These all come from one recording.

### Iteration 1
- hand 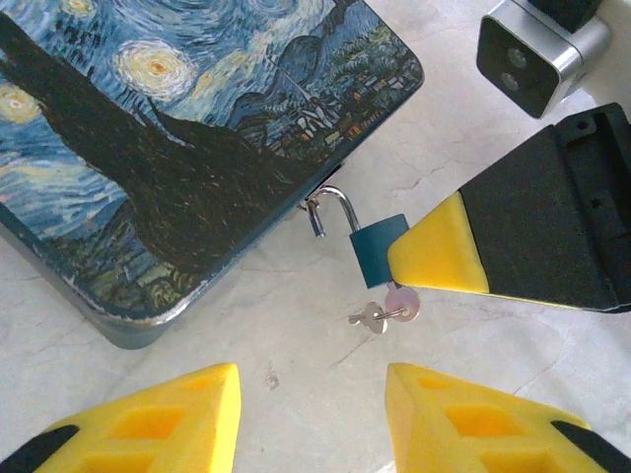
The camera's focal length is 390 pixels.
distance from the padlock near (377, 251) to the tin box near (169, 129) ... 9 centimetres

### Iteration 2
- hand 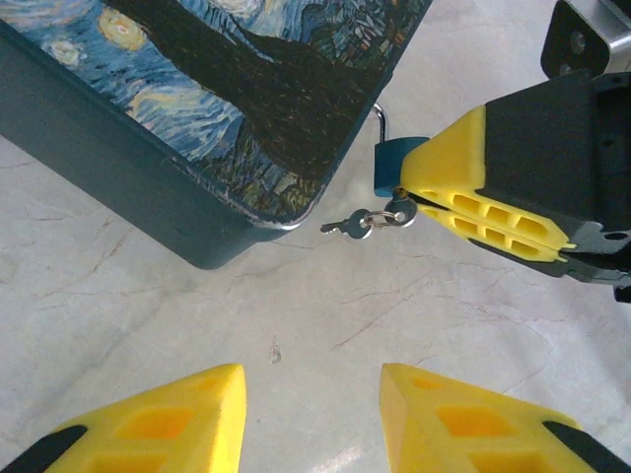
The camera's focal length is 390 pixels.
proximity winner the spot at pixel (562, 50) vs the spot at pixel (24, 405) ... The spot at pixel (24, 405)
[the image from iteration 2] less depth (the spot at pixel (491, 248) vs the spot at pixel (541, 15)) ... The spot at pixel (491, 248)
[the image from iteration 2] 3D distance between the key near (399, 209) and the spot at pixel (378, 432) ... 11 centimetres
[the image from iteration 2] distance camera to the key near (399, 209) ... 16 centimetres
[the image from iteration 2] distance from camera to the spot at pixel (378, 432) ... 19 centimetres
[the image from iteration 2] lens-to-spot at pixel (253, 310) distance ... 17 centimetres
